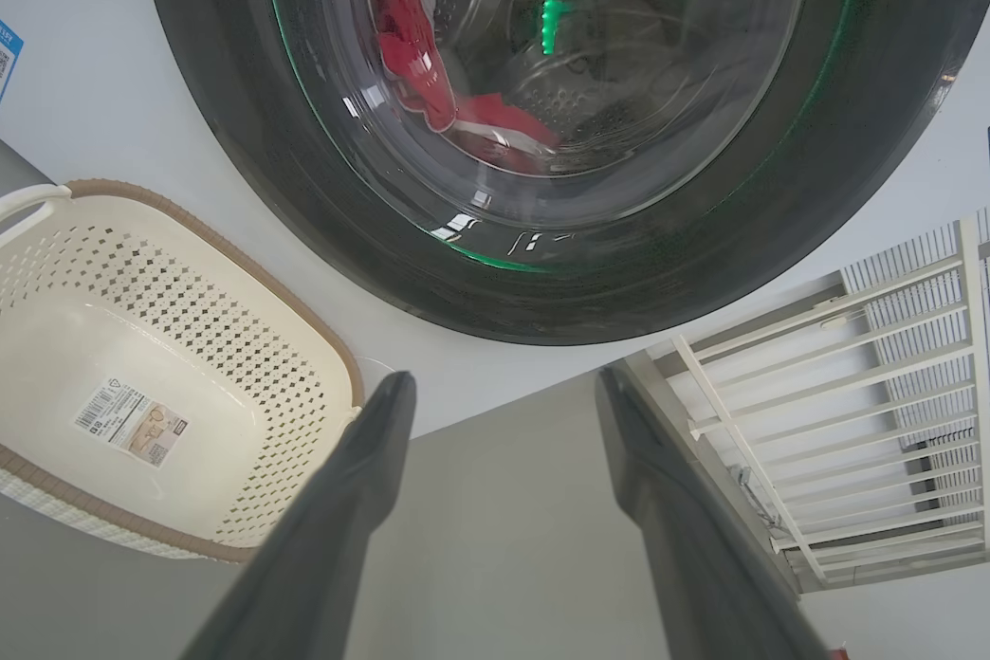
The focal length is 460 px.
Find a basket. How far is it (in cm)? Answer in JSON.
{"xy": [127, 381], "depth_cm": 42.5}
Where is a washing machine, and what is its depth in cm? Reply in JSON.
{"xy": [544, 170], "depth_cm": 43.2}
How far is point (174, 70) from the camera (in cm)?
34.1
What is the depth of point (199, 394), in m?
0.47
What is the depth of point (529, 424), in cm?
99.0
